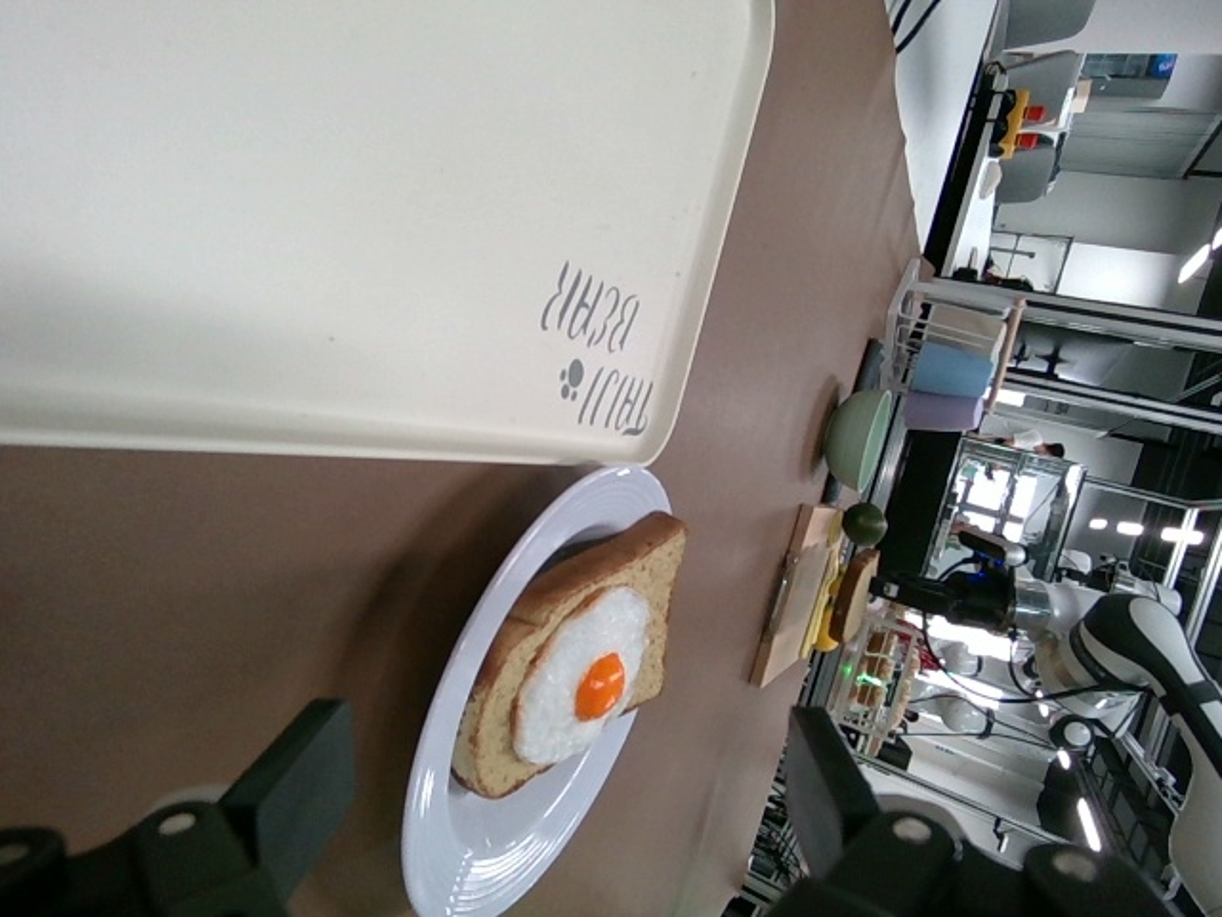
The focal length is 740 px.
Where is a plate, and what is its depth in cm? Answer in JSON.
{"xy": [478, 851], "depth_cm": 32.7}
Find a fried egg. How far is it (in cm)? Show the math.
Pixel: (579, 686)
Edge pixels: (539, 763), (627, 587)
Span in pixels = √((627 − 539)² + (763 − 587)²) = 197 px
Physical span ≈ 9.0 cm
Depth = focal length × physical span / span in pixels = 740 × 9.0 / 197 = 33.8 cm
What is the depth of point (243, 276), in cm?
18.2
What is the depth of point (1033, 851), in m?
0.10
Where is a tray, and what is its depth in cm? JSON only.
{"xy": [422, 230], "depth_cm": 23.1}
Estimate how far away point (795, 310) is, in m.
0.65
